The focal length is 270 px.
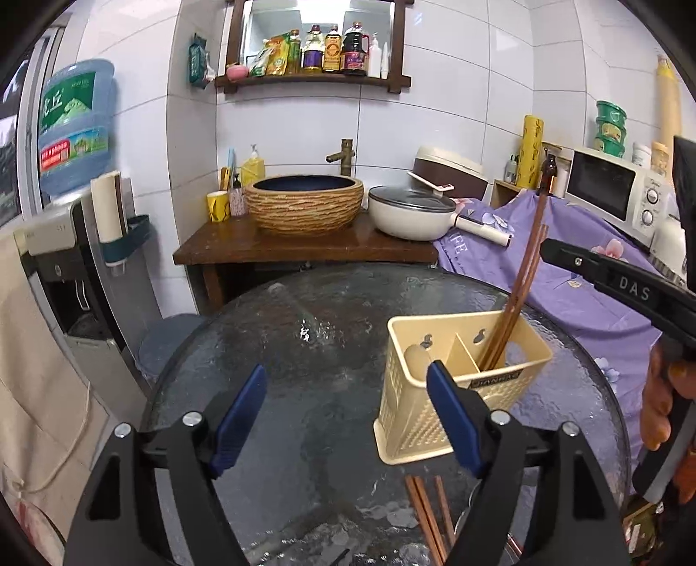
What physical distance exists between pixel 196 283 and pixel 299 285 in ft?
1.680

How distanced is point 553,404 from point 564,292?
1.543 ft

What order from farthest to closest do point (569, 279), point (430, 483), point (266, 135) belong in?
1. point (266, 135)
2. point (569, 279)
3. point (430, 483)

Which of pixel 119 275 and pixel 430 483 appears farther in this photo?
pixel 119 275

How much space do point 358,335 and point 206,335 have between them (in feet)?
0.859

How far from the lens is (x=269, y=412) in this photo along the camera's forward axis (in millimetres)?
301

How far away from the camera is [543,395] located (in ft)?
1.036

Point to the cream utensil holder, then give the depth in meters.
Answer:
[418,418], 0.193 meters

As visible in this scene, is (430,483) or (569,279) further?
(569,279)

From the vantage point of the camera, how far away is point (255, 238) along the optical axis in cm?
76.6

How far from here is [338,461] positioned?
0.830 feet

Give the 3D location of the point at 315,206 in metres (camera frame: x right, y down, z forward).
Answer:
(-0.088, -0.238, 0.690)

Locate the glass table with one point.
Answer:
[305, 348]

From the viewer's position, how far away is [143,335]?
2.337ft

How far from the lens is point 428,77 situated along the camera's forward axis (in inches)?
32.30

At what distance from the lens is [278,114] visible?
87.5 centimetres

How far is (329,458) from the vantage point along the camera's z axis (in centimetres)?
25.6

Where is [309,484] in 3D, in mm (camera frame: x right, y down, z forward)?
(-40, 199, 226)

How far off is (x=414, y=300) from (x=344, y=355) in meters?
0.211
